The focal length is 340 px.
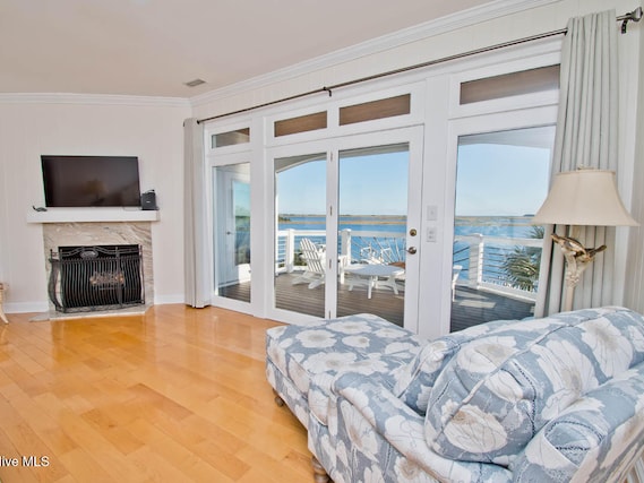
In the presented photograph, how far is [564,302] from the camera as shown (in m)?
2.18

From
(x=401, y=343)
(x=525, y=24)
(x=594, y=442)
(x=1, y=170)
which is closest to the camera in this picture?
(x=594, y=442)

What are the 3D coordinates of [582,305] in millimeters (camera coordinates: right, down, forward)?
(1605, 400, 2172)

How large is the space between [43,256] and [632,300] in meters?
5.67

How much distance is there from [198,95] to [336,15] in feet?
7.69

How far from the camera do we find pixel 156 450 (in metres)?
1.74

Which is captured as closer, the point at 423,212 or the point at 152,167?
the point at 423,212

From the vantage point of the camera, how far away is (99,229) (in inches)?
167

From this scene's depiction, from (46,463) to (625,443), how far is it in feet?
7.61

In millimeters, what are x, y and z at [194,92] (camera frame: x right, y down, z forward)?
(-1584, -1842, 4119)

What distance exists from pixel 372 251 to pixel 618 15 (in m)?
2.24

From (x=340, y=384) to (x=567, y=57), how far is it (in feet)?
7.86

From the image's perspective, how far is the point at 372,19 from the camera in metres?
2.65

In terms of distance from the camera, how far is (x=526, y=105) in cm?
242

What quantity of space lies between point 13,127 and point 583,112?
18.7 ft

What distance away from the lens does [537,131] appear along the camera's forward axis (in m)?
2.43

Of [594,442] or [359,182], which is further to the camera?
[359,182]

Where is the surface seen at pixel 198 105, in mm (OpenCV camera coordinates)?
(-1605, -1759, 4329)

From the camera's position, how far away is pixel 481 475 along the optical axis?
905 mm

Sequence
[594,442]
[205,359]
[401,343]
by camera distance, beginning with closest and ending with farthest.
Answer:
[594,442] → [401,343] → [205,359]

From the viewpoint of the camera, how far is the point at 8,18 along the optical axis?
251cm

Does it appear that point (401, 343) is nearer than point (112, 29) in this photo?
Yes

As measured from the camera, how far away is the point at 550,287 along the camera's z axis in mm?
2236
